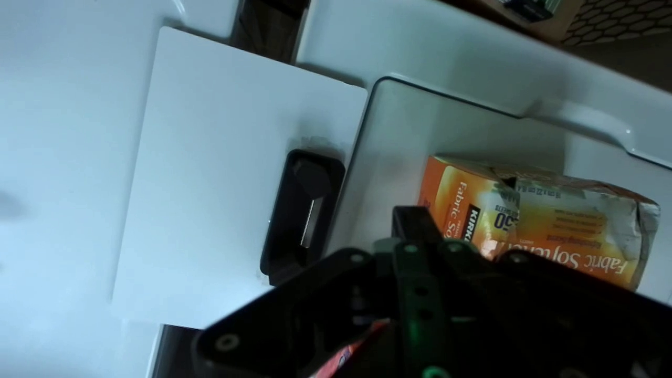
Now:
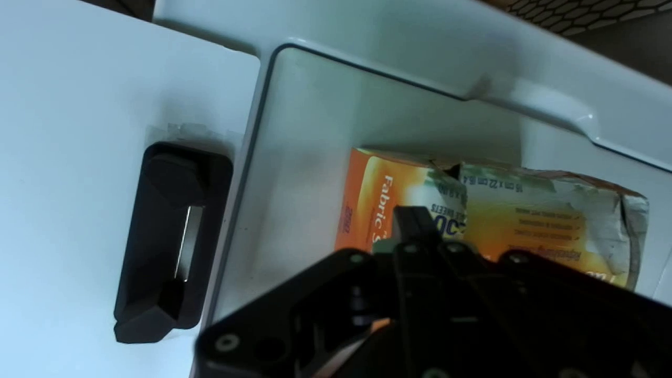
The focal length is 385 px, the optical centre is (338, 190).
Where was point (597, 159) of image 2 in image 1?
[632, 167]
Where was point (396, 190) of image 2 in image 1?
[469, 193]
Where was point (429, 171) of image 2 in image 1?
[495, 183]
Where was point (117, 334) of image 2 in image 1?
[269, 280]
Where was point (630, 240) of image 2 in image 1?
[642, 236]
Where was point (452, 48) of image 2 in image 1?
[512, 78]
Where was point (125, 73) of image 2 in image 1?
[276, 101]
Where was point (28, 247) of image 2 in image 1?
[206, 218]
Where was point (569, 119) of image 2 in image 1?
[608, 133]
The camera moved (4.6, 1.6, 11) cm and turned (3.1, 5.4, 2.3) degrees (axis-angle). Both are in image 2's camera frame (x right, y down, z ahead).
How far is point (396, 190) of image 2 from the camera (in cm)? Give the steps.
In image 1: (469, 193)
Lens distortion: small
Corrected for the turn = (469, 193) rotated by (-3.1, -5.4, -2.3) degrees = (430, 209)
Shift in x = 430 - 396 = 34 px
Pixels from centre = 430 - 338 = 92 px
Depth = (focal length × move right - pixels from centre × move ahead) / shift = (385 × 4.6 - 92 × 11) / 34 = (1771 - 1012) / 34 = 759 / 34 = 22.3 cm
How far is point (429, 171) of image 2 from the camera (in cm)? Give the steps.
In image 1: (495, 183)
Lens distortion: small
Corrected for the turn = (495, 183) rotated by (-3.1, -5.4, -2.3) degrees = (454, 198)
Shift in y = 198 - 171 = 27 px
Pixels from centre = 198 - 190 = 8 px
Depth = (focal length × move down - pixels from centre × move ahead) / shift = (385 × 1.6 - 8 × 11) / 27 = (616 - 88) / 27 = 528 / 27 = 19.6 cm
